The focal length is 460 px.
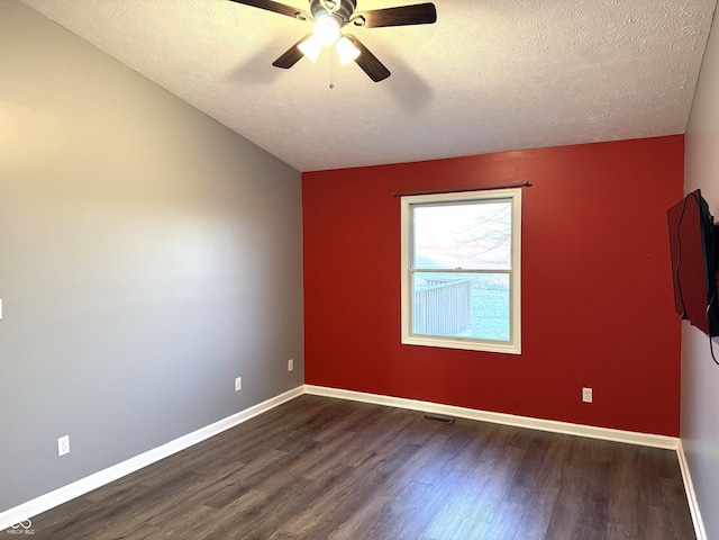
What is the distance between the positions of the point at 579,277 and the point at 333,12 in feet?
9.21

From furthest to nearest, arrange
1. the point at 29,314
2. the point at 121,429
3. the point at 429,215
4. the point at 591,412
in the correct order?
the point at 429,215, the point at 591,412, the point at 121,429, the point at 29,314

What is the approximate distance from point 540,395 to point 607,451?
0.63 meters

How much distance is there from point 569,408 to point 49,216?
4.02 m

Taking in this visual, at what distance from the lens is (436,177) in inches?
169

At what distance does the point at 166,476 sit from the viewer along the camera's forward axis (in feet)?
10.2

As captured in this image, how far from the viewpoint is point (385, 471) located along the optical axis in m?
3.16

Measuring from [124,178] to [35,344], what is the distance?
47.6 inches

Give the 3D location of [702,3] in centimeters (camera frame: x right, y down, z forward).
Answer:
(155, -120, 206)

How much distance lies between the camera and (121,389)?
3145 mm

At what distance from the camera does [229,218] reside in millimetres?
4016

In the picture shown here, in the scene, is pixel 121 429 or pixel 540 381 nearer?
pixel 121 429

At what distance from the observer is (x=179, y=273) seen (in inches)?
140

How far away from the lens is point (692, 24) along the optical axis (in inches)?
86.4

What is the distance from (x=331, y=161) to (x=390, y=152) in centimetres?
67

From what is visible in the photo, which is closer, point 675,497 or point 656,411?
point 675,497

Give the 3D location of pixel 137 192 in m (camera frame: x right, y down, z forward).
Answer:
(-1.58, -0.55, 3.25)

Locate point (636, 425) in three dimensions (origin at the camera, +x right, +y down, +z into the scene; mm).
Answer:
(2161, 1214, 3561)

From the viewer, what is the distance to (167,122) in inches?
137

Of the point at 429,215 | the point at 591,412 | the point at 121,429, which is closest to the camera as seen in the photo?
the point at 121,429

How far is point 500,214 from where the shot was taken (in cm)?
406

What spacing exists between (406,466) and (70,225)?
274 centimetres

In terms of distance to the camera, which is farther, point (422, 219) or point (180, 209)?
point (422, 219)
